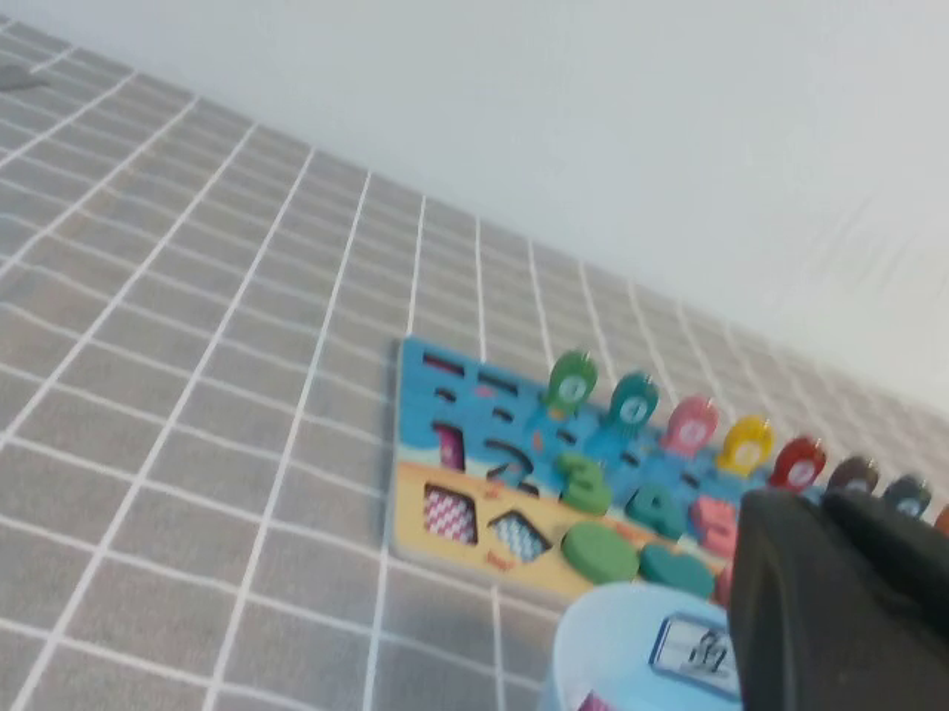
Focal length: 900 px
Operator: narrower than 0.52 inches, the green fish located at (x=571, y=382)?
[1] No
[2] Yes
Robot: 1
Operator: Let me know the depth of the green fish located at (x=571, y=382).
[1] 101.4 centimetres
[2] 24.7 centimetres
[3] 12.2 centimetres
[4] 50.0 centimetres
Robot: 4
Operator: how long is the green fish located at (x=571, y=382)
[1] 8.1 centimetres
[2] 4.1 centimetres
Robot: 2
